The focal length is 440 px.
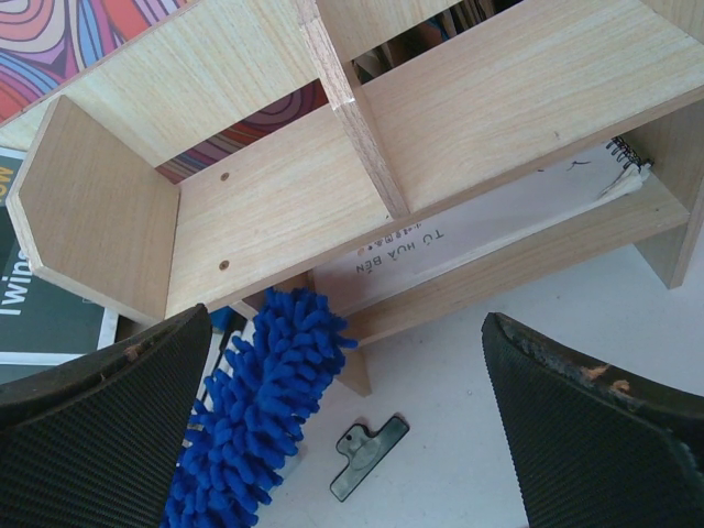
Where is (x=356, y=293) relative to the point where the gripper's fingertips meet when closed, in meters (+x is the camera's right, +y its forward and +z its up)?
(0.007, 0.241, -0.005)

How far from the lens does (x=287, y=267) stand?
284 millimetres

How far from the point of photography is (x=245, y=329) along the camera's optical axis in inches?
23.77

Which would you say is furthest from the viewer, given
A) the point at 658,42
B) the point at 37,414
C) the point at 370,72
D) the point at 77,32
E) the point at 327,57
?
the point at 77,32

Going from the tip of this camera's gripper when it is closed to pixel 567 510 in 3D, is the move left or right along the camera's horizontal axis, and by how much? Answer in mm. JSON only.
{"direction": "right", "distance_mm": 48}

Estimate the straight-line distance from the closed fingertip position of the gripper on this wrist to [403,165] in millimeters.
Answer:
163

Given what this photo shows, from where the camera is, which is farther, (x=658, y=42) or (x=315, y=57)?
(x=658, y=42)

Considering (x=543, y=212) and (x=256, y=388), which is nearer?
(x=256, y=388)

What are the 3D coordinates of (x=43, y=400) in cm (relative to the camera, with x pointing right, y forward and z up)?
(-5.0, 7.0, -2.2)

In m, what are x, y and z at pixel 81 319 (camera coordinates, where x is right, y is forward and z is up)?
(-0.171, 0.275, -0.032)

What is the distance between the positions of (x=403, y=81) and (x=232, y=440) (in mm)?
283

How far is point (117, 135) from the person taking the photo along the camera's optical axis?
333 mm

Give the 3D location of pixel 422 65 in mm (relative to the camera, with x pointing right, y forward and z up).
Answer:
(55, 329, 154)

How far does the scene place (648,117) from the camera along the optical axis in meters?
0.235

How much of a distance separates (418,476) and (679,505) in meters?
0.393

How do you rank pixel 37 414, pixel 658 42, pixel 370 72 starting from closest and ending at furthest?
pixel 37 414
pixel 658 42
pixel 370 72

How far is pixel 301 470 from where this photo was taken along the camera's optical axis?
47.1 cm

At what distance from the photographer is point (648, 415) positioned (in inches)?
2.68

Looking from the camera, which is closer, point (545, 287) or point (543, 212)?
point (543, 212)

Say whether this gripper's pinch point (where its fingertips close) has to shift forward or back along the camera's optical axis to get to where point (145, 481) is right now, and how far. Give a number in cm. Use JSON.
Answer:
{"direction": "back", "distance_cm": 4.5}

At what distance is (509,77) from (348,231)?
0.147m

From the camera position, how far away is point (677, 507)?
0.065 metres

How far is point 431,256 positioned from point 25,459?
33.4 centimetres

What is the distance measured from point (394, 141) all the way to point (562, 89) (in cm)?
10.7

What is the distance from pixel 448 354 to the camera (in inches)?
18.48

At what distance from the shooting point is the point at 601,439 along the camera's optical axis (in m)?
0.080

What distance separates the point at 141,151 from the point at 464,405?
37.6 centimetres
